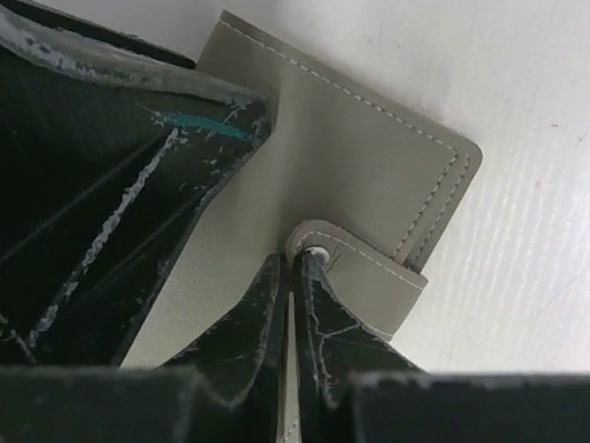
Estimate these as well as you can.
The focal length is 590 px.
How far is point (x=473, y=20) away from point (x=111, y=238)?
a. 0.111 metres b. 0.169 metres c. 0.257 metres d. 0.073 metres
a. 0.111 metres
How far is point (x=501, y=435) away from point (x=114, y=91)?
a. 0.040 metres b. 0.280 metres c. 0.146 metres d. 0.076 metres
d. 0.076 metres
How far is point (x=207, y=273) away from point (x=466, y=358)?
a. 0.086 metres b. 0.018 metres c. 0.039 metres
a. 0.086 metres
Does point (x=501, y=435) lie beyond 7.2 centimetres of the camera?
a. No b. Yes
a. No
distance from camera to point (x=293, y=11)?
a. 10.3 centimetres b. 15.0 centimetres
b. 15.0 centimetres
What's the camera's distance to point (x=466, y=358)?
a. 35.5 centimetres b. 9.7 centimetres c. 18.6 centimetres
c. 18.6 centimetres
